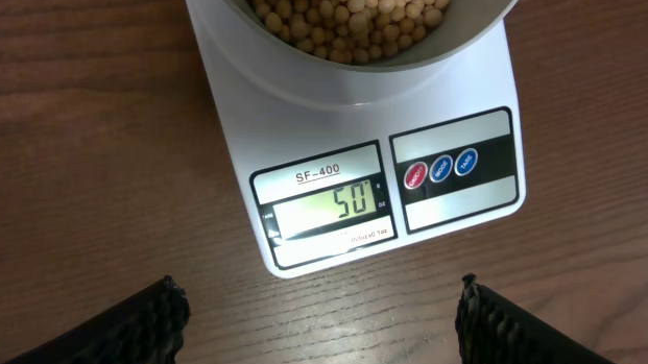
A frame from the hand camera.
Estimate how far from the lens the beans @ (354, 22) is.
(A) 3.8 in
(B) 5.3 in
B
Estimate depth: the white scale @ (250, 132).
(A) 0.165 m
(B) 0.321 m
A
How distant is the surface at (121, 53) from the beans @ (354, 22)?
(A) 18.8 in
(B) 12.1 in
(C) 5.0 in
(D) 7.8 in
C
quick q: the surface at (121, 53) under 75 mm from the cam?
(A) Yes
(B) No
B
